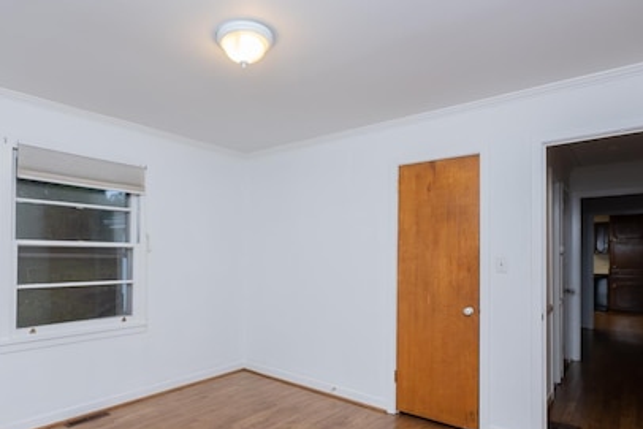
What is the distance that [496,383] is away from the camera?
324 centimetres

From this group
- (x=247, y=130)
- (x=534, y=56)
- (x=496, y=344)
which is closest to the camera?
(x=534, y=56)

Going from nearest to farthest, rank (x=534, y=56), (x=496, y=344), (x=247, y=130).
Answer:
(x=534, y=56) < (x=496, y=344) < (x=247, y=130)

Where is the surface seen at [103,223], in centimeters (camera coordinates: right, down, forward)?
(-198, 9, 355)

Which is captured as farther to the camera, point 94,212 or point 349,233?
point 349,233

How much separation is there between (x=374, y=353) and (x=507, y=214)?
1625mm

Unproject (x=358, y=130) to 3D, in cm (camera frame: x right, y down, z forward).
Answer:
(31, -77, 408)

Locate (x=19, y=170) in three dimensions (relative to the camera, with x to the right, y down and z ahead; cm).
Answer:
(-228, -34, 291)

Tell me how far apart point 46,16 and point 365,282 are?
3.10 metres

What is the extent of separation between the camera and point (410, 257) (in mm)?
3714

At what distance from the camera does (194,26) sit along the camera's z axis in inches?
85.5

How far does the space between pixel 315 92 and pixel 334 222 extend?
1.46 m

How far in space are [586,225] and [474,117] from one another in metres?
6.01

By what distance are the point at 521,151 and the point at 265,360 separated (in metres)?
3.23

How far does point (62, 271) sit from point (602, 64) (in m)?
4.10

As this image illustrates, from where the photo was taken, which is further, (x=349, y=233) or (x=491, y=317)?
(x=349, y=233)

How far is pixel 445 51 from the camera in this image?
262 centimetres

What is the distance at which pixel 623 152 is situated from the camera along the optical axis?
5.24 m

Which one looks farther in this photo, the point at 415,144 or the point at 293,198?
the point at 293,198

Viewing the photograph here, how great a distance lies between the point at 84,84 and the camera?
285 centimetres

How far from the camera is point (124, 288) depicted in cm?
370

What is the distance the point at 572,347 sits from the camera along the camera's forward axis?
589 cm

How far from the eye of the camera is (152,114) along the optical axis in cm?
354
